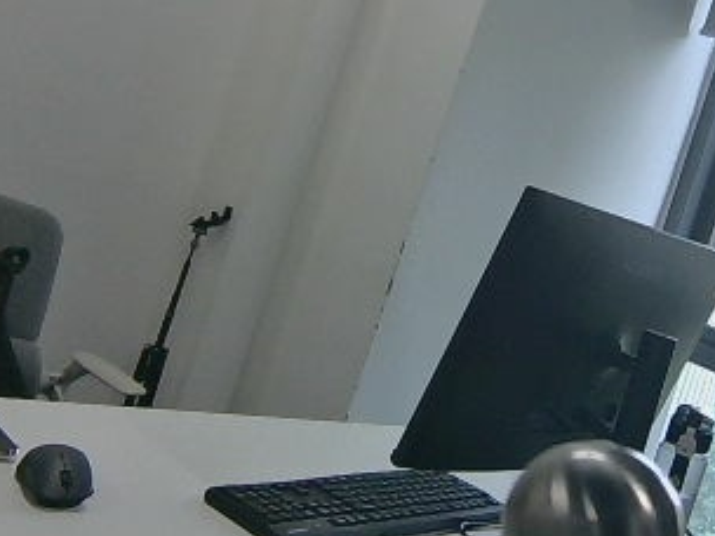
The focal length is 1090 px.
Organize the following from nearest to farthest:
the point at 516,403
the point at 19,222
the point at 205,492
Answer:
the point at 516,403 → the point at 205,492 → the point at 19,222

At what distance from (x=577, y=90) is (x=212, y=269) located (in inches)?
41.61

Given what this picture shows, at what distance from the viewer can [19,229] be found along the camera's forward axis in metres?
2.110

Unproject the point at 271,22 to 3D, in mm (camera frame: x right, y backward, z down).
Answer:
(-226, -2919, -651)

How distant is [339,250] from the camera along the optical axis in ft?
8.711

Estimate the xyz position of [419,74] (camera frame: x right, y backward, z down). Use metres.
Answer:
(0.144, -2.547, -0.454)

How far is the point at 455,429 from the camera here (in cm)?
116.3

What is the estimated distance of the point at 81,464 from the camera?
121.5 cm

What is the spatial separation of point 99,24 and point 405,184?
2.772 ft

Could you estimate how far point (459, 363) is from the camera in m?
1.118

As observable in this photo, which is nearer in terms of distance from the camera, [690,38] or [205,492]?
[205,492]

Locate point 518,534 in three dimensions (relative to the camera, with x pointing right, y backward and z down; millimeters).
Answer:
(21, -146, 35)

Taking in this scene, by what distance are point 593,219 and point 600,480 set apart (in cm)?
104.3

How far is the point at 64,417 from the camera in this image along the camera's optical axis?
143.9cm

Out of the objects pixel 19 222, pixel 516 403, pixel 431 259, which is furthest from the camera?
pixel 431 259

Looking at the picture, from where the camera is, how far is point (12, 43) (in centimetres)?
260.9

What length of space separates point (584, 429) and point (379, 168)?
135.7 cm

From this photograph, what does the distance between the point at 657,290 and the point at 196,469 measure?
1.976ft

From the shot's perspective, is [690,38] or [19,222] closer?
[19,222]

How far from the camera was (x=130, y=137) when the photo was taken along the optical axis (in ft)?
9.342

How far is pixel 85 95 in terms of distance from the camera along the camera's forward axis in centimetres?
274.7

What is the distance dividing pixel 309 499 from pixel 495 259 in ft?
1.397

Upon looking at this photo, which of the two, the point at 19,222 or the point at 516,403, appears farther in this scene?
the point at 19,222
